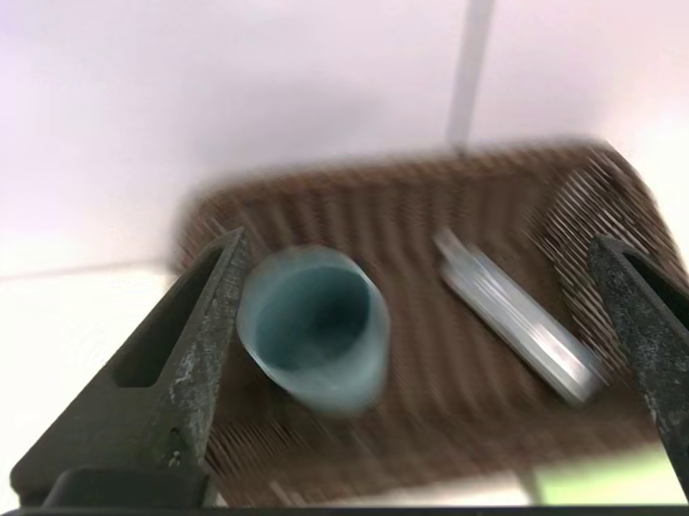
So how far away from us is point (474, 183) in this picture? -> 323 mm
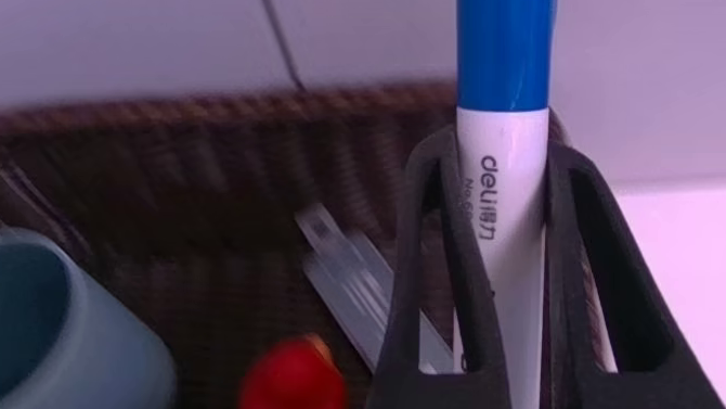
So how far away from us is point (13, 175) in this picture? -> 354 mm
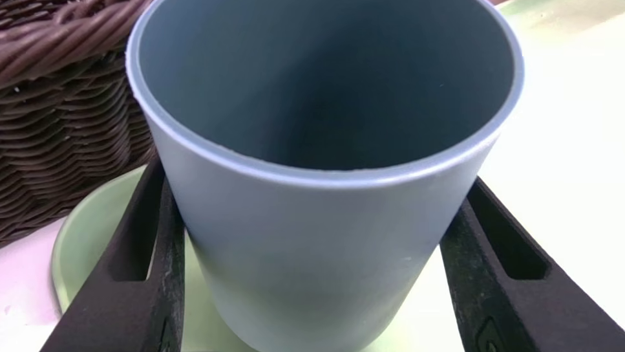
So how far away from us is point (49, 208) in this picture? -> 170 mm
